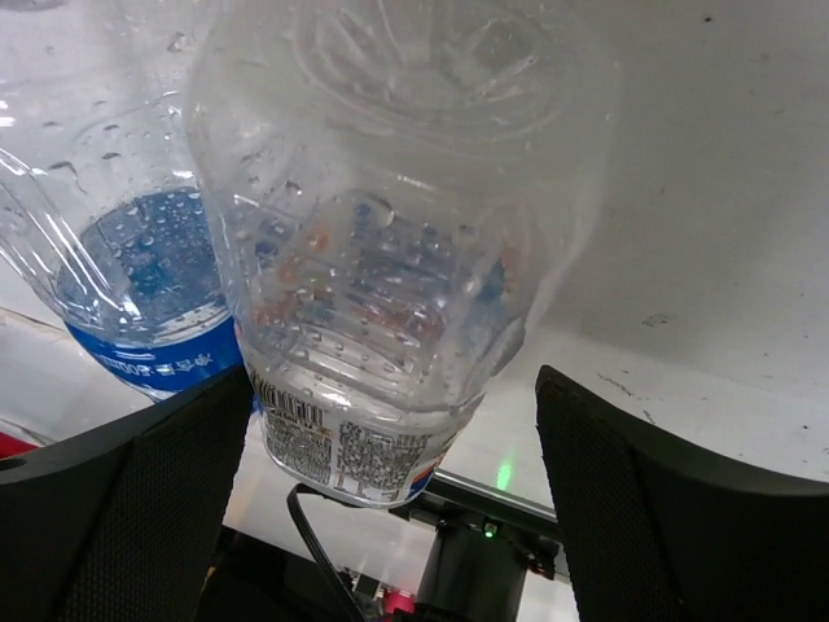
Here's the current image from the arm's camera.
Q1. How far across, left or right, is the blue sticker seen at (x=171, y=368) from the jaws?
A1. 6.3 cm to the left

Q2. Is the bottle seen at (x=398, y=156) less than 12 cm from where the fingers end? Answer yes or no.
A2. yes

